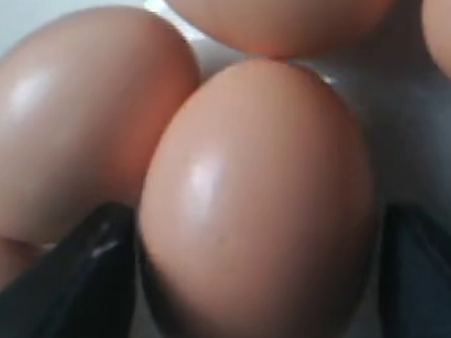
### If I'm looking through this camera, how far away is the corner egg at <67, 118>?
~11.8 centimeters

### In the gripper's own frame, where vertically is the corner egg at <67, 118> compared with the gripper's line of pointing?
up by 2.4 centimeters

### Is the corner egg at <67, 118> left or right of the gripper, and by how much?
left by 3.6 centimeters

